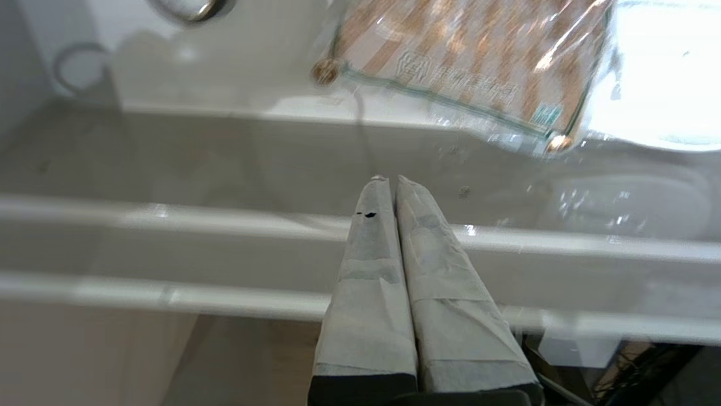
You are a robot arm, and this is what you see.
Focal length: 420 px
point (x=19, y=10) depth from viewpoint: 0.37 m.
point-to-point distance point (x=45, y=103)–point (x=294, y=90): 0.24 m.
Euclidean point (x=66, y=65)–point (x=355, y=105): 0.28 m.
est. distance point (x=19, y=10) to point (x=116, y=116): 0.11 m.
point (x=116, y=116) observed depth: 0.41 m.
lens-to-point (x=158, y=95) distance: 0.42 m.
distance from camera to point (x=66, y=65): 0.41 m.
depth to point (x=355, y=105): 0.41 m.
